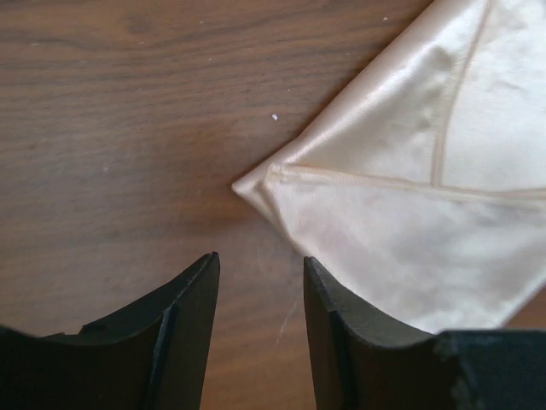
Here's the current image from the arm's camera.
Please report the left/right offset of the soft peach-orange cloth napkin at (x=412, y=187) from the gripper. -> Right: 10.7cm.
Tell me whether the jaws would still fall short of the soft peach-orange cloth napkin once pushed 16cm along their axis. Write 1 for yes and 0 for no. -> 0
